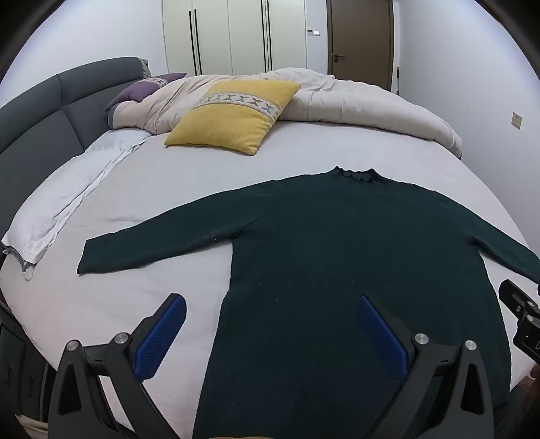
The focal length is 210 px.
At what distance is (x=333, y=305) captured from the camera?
0.219m

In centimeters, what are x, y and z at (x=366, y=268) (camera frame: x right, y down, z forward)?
(12.6, 4.6, 24.7)

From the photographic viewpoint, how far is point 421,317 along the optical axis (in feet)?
0.557

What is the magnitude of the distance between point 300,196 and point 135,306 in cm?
33.1

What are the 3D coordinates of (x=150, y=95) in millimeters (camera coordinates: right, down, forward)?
(-619, -711, 768)

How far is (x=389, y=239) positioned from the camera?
0.281 meters

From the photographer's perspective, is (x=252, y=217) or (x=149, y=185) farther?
(x=149, y=185)

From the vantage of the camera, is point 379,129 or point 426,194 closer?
point 426,194

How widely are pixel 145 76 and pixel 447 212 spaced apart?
2.127m

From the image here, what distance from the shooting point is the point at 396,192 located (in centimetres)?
37.5

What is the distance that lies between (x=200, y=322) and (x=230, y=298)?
48 mm

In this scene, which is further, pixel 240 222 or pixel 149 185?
pixel 149 185

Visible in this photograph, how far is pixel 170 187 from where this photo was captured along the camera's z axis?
45.2 centimetres

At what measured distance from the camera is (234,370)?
17.6 centimetres

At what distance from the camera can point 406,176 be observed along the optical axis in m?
0.436

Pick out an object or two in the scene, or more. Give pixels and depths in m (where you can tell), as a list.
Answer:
- grey headboard [51,115]
- yellow cushion [233,115]: 0.560 m
- rumpled beige duvet [354,101]: 0.640 m
- pale sheet [169,189]: 0.444 m
- dark green long-sleeved sweater [338,243]: 0.287 m
- purple pillow [142,89]: 0.754 m

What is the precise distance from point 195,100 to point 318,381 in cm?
103.6

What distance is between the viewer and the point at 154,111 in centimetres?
78.2
